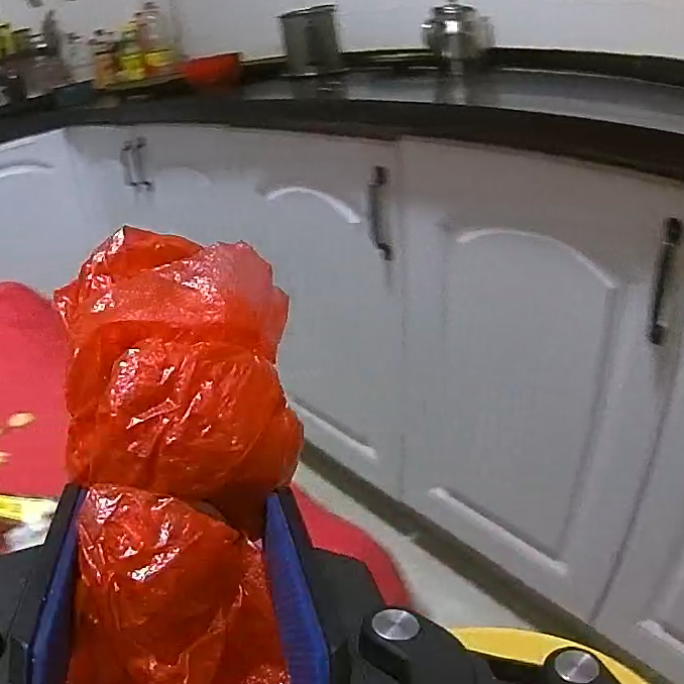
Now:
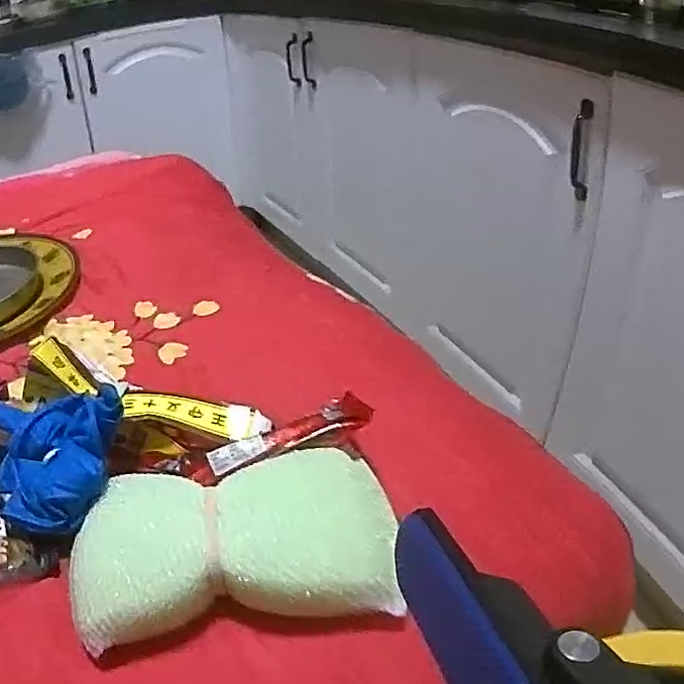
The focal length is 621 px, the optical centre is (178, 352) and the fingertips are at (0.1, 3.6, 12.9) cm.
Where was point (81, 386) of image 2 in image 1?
out of view
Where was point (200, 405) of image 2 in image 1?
[3, 498]
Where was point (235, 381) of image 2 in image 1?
[40, 477]
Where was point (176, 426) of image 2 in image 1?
out of view
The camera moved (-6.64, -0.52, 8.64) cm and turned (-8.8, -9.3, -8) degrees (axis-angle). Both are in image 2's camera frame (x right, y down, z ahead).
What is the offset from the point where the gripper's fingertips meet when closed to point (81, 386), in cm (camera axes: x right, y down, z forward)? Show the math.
Match in image 1: out of view, so can't triangulate
Depth: about 31.5 cm
Right of the camera = (x - centre x) * depth / focal length = (81 - 178) * 31.5 / 621 = -4.9 cm
Down from the camera = (y - centre y) * depth / focal length = (386 - 352) * 31.5 / 621 = 1.7 cm
Offset = (right, down, depth) - fingertips = (-4.9, 1.7, 31.5) - (0.1, 3.6, 12.9) = (-5.0, -1.9, 18.6) cm
Between the fingers? no
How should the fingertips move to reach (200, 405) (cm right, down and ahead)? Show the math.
Match in image 1: (3, 498)
Lens distortion: too large to triangulate
Depth: about 30.9 cm
Right of the camera = (x - centre x) * depth / focal length = (200 - 178) * 30.9 / 621 = 1.1 cm
Down from the camera = (y - centre y) * depth / focal length = (405 - 352) * 30.9 / 621 = 2.6 cm
Offset = (right, down, depth) - fingertips = (1.1, 2.6, 30.9) - (0.1, 3.6, 12.9) = (1.0, -1.0, 18.0) cm
Between the fingers? no
